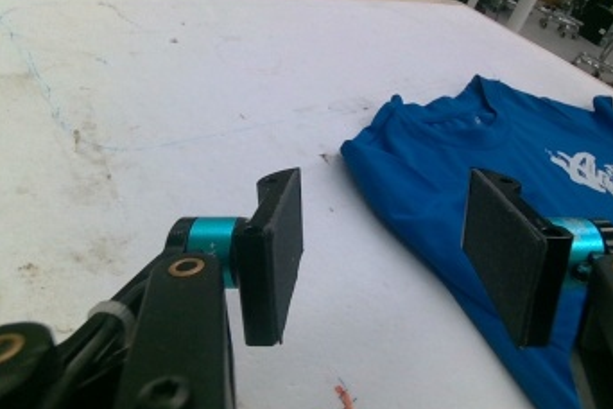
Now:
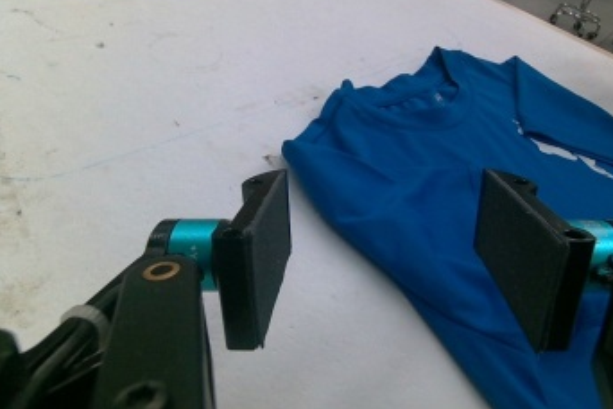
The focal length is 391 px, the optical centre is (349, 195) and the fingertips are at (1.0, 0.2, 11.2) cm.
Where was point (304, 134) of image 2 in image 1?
[357, 139]
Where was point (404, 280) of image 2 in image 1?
[451, 276]
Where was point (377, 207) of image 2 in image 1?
[427, 209]
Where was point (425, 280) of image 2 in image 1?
[471, 278]
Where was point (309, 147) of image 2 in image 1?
[367, 149]
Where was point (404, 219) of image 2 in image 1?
[451, 222]
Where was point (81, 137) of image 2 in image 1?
[159, 118]
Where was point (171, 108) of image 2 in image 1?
[237, 103]
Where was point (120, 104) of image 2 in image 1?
[193, 94]
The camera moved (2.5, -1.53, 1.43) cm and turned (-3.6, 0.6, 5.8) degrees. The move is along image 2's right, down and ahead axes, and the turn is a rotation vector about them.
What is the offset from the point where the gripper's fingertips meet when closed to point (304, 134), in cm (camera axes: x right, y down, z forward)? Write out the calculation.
Match in image 1: (357, 139)
Lens distortion: small
With the camera's turn undone = (357, 139) rotated by (3.6, -0.6, -5.8) degrees = (346, 113)
Shift in x = 346 - 304 = 42 px
Pixels from centre = 346 - 349 = -3 px
Depth = (focal length · move right - pixels from centre · move ahead) / shift = (391 · 2.5 - (-3) · 1.43) / 42 = (977.5 - (-4.29)) / 42 = 981.79 / 42 = 23.4 cm
Right of the camera = (x - centre x) · depth / focal length = (304 - 349) · 23.4 / 391 = -2.7 cm
Down from the camera = (y - centre y) · depth / focal length = (134 - 195) · 23.4 / 391 = -3.7 cm
Offset = (right, down, depth) - fingertips = (-2.7, -3.7, 23.4) - (1.0, 0.2, 11.2) = (-3.7, -3.9, 12.2) cm
Between the fingers? no
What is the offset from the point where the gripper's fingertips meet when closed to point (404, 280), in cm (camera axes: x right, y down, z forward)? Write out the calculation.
Match in image 1: (451, 276)
Lens distortion: small
With the camera's turn undone = (451, 276) rotated by (3.6, -0.6, -5.8) degrees = (452, 240)
Shift in x = 452 - 404 = 48 px
Pixels from centre = 452 - 349 = 103 px
Depth = (focal length · move right - pixels from centre · move ahead) / shift = (391 · 2.5 - 103 · 1.43) / 48 = (977.5 - 147.29) / 48 = 830.21 / 48 = 17.3 cm
Right of the camera = (x - centre x) · depth / focal length = (404 - 349) · 17.3 / 391 = 2.4 cm
Down from the camera = (y - centre y) · depth / focal length = (280 - 195) · 17.3 / 391 = 3.8 cm
Offset = (right, down, depth) - fingertips = (2.4, 3.8, 17.3) - (1.0, 0.2, 11.2) = (1.4, 3.6, 6.1) cm
Between the fingers? no
